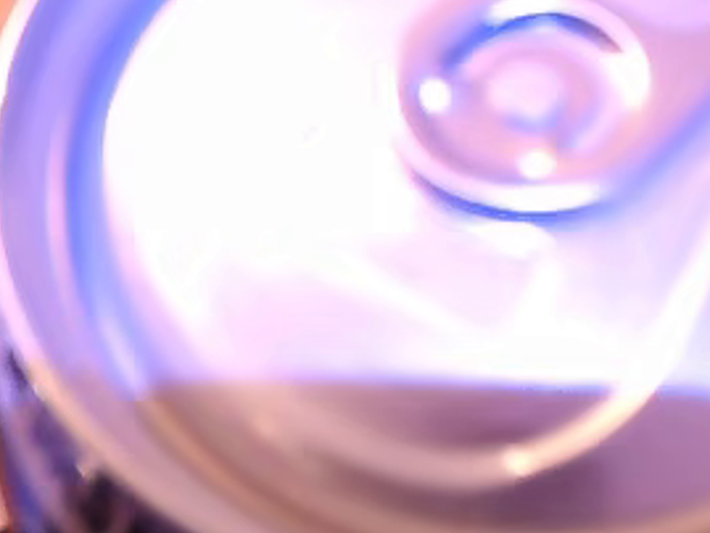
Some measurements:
sensor-to-point (17, 156) distance (cm) ... 8.7
camera-to-point (75, 463) distance (cm) ... 7.7
point (452, 228) observed depth (cm) ... 8.8
